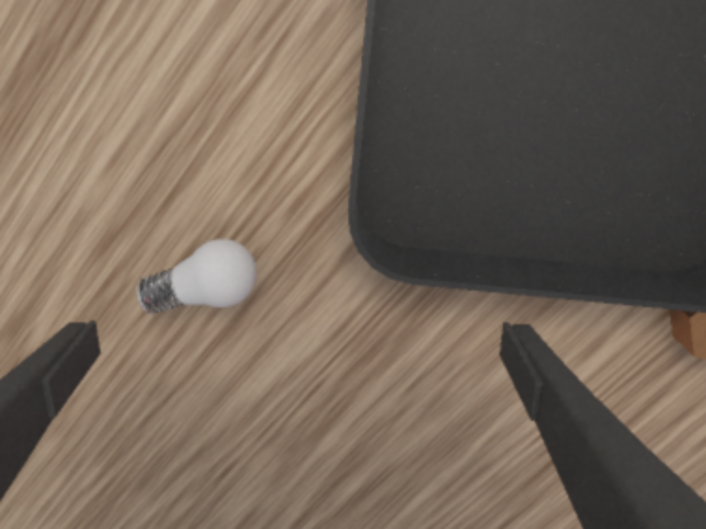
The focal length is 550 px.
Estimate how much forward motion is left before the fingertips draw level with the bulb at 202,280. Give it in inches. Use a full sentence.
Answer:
Counting only the direction the gripper points, the bulb at 202,280 is ahead of the jaw tips by 2.7 in.
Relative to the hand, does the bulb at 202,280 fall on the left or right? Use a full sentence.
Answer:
To bring the tool in line with the bulb at 202,280, nudge it left.
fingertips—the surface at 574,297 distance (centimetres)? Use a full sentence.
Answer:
Distance from the claw tips to the surface at 574,297 is estimated at 11.3 cm.
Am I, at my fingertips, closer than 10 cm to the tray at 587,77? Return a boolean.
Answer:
False
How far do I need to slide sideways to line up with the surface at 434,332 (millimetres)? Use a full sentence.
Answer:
To line the gripper up with the surface at 434,332, it needs to move 55 mm right.
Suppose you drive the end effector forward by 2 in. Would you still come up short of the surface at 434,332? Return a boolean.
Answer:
True
